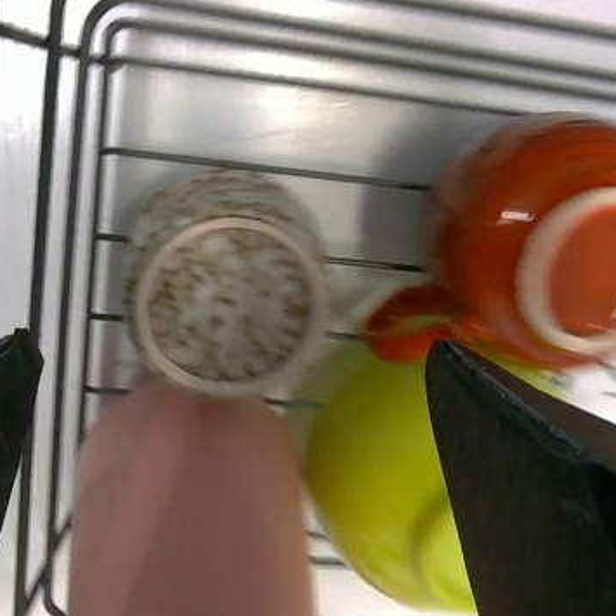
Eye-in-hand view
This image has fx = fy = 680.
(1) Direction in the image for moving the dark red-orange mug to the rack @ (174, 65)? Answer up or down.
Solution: up
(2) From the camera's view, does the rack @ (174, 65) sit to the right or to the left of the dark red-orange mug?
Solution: left
